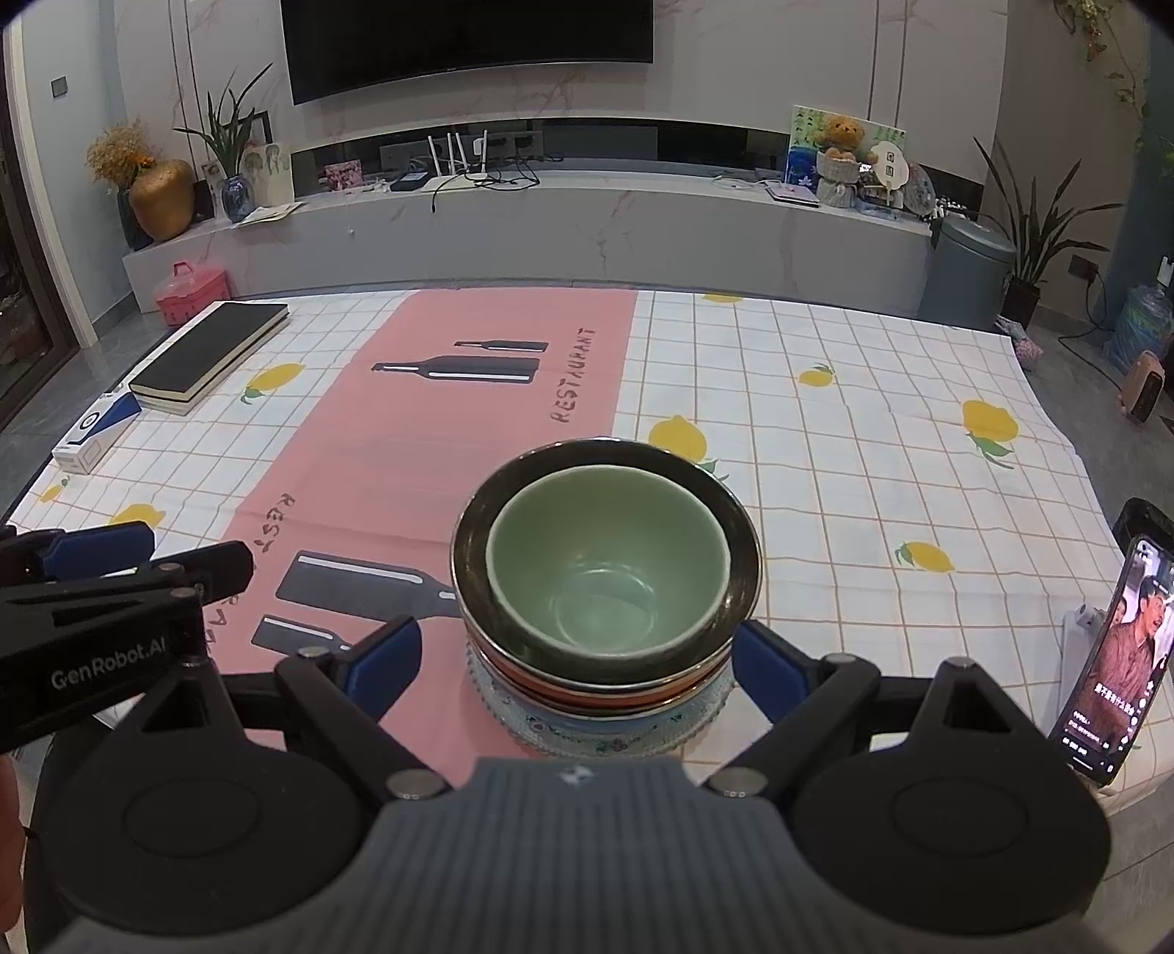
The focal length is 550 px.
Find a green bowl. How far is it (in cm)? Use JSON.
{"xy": [605, 561], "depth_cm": 25.3}
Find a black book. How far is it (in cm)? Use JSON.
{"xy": [202, 352], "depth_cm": 55.0}
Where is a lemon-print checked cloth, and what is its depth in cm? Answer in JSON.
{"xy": [931, 521], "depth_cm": 36.9}
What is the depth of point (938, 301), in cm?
126.0
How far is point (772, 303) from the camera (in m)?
0.619
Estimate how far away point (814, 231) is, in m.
1.347
